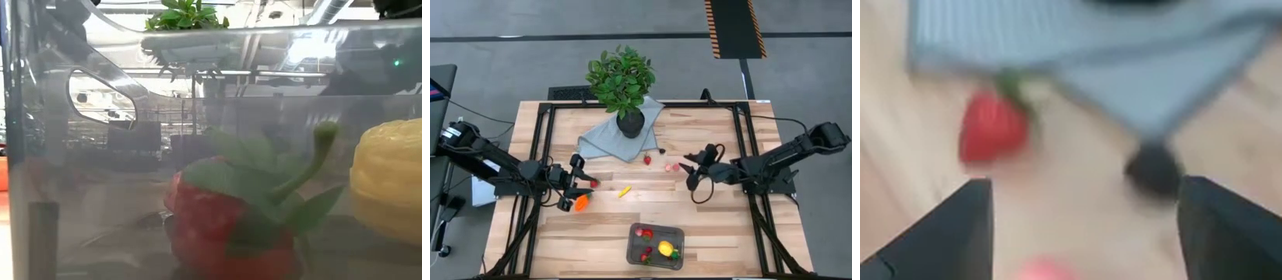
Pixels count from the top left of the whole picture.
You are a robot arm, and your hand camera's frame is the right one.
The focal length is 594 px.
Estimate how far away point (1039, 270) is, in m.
0.210
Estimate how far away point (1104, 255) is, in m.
0.239
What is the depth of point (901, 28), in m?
0.369
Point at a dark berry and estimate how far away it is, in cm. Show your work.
Location: (1153, 164)
Edges: (1125, 162), (1180, 175)
Span in pixels = sqrt((1180 - 1125)^2 + (175 - 162)^2) = 57 px
Actual span ≈ 2.3 cm
Distance = focal length * actual span / span in pixels = 594 * 2.3 / 57 = 24.0 cm
